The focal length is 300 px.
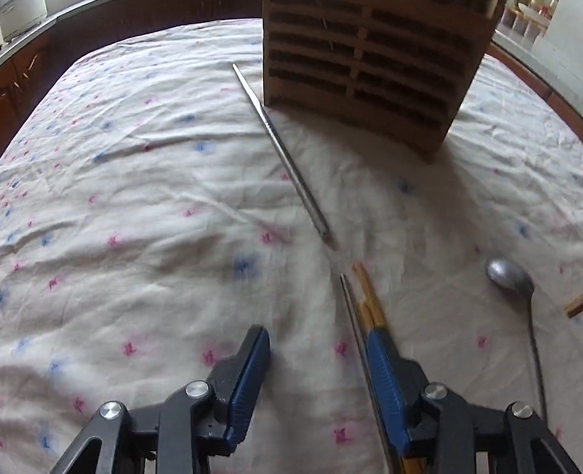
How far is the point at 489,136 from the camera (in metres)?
0.232

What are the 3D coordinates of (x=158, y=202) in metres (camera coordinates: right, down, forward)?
(-0.077, -0.021, 0.162)

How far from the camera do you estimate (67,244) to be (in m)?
0.143

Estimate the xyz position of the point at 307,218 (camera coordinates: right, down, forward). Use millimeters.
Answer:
(9, -10, 159)

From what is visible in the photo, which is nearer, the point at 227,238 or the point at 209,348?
the point at 209,348

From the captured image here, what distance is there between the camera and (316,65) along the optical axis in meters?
0.184

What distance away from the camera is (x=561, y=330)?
0.406 feet

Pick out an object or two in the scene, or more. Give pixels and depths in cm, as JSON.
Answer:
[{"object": "loose metal chopstick", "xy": [281, 150], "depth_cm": 18.9}]

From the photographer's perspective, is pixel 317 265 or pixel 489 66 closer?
pixel 317 265

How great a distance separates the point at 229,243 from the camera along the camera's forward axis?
0.485 feet

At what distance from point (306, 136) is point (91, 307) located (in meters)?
0.169

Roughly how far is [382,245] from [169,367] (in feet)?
0.392

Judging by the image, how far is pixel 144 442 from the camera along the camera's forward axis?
0.208ft

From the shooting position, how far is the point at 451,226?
163 millimetres

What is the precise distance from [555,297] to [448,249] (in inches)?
3.58

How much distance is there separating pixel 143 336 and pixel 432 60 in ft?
0.704

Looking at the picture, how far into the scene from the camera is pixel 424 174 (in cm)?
18.7

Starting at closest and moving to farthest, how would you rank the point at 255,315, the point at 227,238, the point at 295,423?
the point at 295,423, the point at 255,315, the point at 227,238
